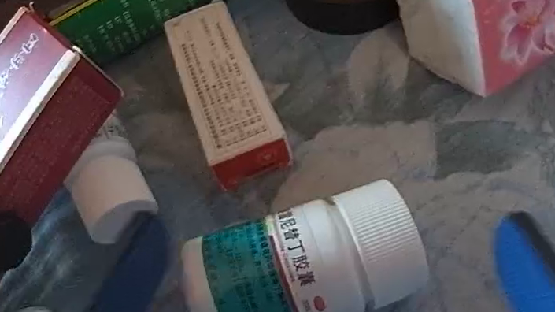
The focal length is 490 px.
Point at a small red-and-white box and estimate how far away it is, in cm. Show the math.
Position in the image: (232, 98)
Endpoints: (188, 108), (259, 80)
Size in pixels = √((259 − 188)² + (108 − 80)²) = 76 px
Actual size ≈ 2.6 cm
Distance = focal length × actual size ÷ size in pixels = 490 × 2.6 ÷ 76 = 16.8 cm
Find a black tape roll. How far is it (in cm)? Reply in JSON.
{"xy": [334, 1], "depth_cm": 18.5}
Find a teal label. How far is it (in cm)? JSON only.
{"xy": [251, 288], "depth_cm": 10.6}
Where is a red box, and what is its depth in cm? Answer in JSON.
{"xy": [20, 114], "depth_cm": 11.5}
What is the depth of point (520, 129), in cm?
16.4
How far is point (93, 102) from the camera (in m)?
0.13
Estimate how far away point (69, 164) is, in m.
0.13
